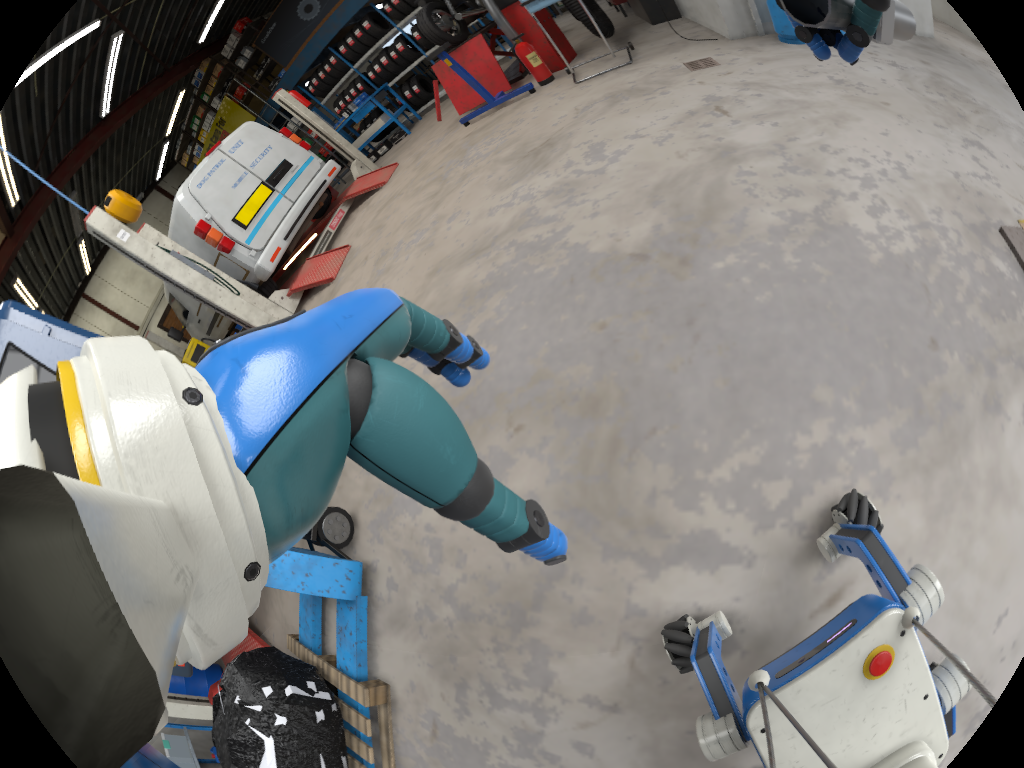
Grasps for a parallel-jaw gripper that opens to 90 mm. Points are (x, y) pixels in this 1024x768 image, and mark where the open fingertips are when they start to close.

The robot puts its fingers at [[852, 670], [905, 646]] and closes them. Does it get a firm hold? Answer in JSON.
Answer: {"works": false, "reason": "blocked"}

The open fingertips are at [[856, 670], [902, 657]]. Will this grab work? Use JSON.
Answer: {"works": false, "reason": "blocked"}

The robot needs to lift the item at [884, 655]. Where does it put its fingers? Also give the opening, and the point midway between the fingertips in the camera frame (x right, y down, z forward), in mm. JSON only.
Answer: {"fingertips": [[868, 692], [891, 633]], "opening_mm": 78, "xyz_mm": [430, 326, 137]}

